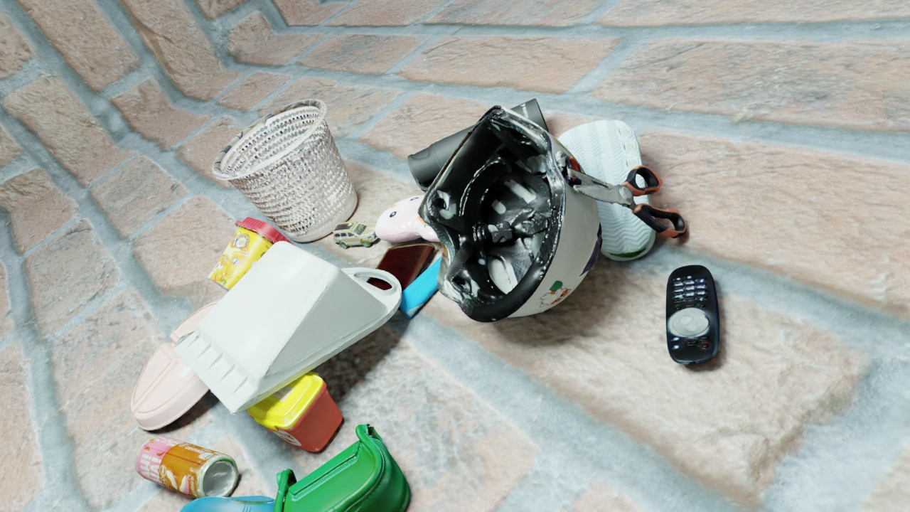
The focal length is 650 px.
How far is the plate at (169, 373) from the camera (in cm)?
99.9
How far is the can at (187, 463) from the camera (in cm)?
81.6
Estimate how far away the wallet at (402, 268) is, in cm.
97.5
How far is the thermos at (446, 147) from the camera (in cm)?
112.2
